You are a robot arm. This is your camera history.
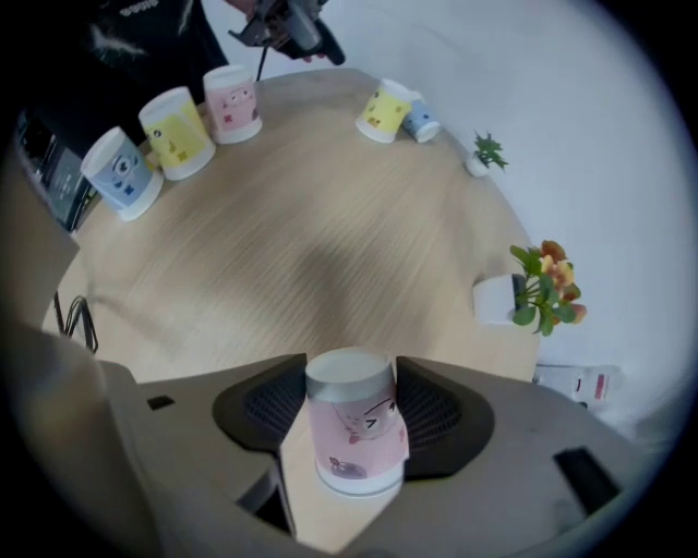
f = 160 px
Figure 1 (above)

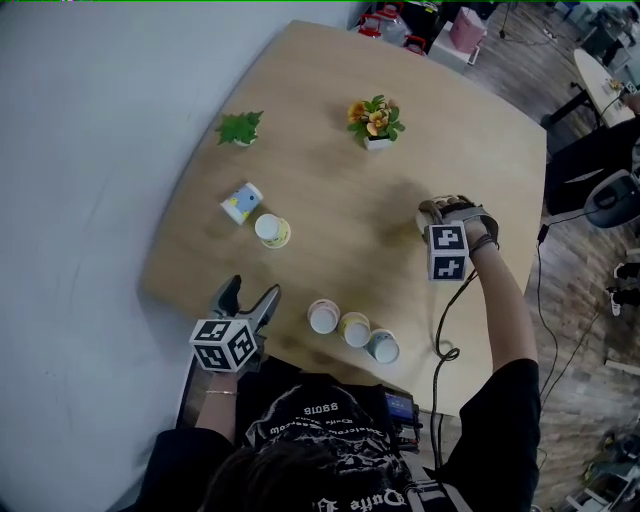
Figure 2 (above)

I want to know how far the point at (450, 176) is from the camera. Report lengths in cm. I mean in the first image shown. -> 27.7cm
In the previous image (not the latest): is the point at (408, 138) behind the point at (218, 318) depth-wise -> yes
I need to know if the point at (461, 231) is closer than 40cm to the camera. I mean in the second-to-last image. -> yes
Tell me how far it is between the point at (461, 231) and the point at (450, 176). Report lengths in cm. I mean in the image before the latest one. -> 13.6cm
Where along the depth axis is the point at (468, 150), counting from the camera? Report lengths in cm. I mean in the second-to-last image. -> 36.4cm
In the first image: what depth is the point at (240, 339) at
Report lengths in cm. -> 12.7cm
